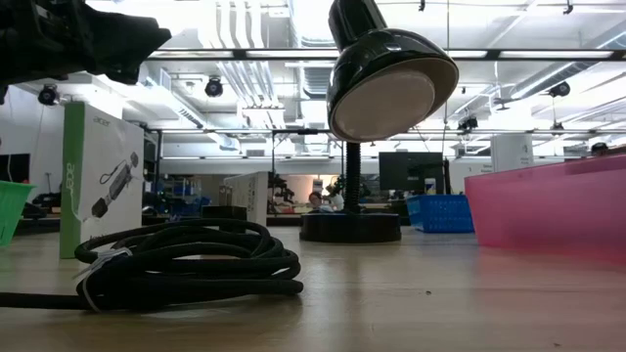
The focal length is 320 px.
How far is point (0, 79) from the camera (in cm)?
35.9
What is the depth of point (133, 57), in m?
0.388
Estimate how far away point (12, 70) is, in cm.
35.1
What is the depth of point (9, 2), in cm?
27.3
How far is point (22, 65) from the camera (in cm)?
34.7
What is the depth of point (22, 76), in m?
0.361
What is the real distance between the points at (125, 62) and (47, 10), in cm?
8.2
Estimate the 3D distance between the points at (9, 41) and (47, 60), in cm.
3.8
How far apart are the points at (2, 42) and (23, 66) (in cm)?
2.8
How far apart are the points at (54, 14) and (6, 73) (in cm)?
10.2
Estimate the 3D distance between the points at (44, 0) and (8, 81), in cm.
10.5
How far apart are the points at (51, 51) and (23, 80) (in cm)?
11.8
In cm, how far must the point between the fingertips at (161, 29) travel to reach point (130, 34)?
3.7
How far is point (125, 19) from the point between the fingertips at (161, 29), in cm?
3.7
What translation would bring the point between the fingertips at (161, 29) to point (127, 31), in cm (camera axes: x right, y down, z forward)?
-2.5, 1.4, -2.5
